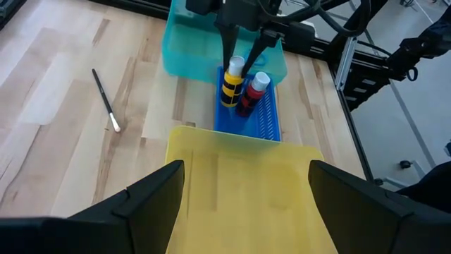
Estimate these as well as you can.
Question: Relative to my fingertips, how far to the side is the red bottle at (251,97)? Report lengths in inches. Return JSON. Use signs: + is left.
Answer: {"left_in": -1.3}

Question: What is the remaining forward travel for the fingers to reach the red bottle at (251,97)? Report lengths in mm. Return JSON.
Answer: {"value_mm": 305}

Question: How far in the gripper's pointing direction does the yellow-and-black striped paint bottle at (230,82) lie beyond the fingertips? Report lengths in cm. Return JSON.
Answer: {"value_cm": 29.3}

